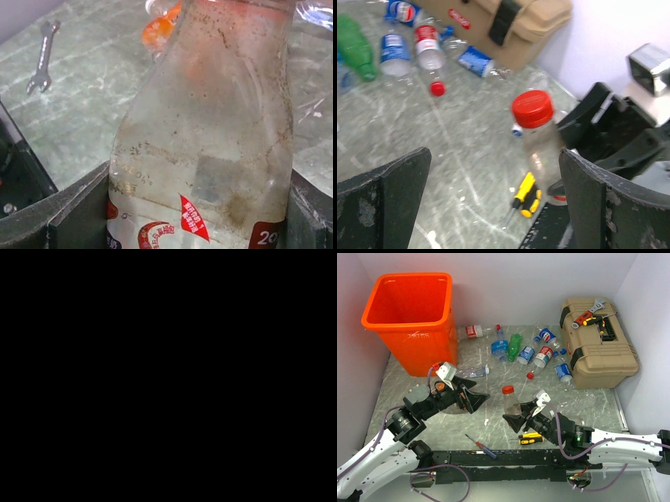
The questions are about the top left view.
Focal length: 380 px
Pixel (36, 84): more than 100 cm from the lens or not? No.
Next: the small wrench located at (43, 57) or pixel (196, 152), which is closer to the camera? Pixel (196, 152).
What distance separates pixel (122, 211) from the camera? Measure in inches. Approximately 4.6 in.
